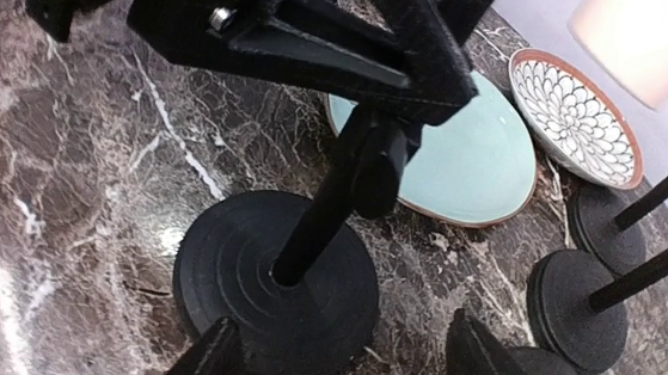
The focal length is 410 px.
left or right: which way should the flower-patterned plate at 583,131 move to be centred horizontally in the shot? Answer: Left.
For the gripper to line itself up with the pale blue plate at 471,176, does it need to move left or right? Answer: Right.
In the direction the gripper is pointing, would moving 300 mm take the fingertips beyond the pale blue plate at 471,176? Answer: Yes.
